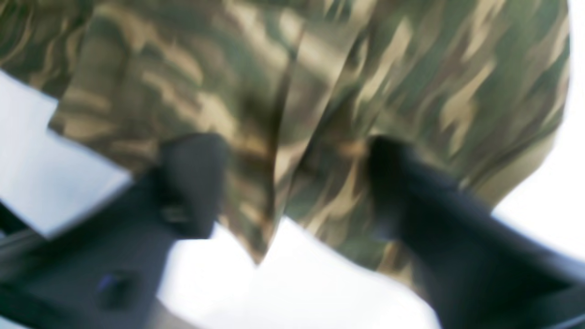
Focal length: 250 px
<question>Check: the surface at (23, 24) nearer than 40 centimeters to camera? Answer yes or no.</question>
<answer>yes</answer>
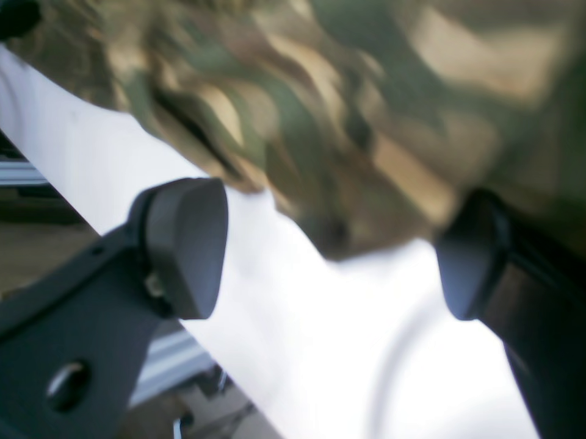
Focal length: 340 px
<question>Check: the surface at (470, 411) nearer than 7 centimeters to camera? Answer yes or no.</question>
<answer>no</answer>
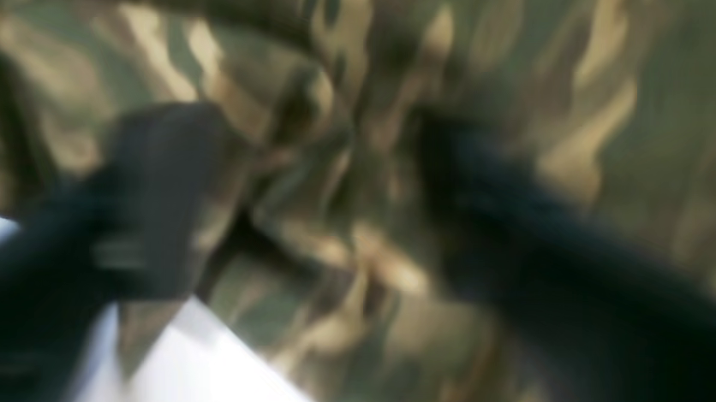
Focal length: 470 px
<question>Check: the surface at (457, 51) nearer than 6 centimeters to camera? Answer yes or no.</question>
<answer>no</answer>
